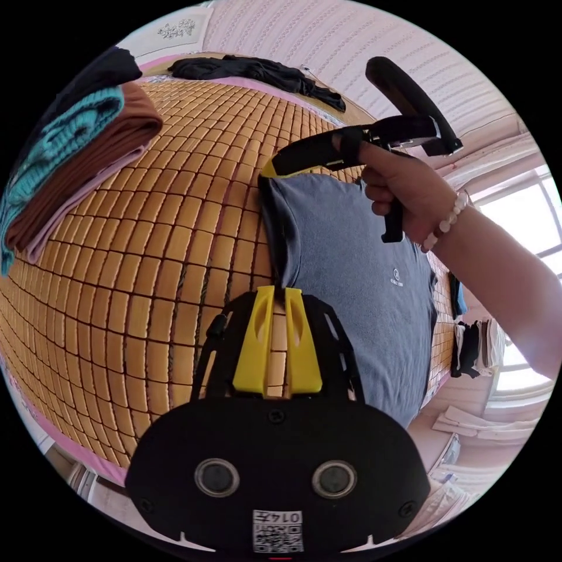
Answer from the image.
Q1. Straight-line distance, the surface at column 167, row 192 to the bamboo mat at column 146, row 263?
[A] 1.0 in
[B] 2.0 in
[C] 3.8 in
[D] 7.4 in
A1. C

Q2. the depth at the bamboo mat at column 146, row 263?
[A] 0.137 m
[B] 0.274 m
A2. A

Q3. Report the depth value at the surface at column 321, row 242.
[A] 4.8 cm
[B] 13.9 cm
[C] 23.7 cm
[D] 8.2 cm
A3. C

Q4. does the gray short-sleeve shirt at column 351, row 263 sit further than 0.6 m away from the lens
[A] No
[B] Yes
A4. A

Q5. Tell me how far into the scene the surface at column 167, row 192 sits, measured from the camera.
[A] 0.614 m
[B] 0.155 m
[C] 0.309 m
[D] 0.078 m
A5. B

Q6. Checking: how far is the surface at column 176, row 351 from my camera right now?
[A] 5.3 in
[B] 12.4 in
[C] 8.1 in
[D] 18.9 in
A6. A

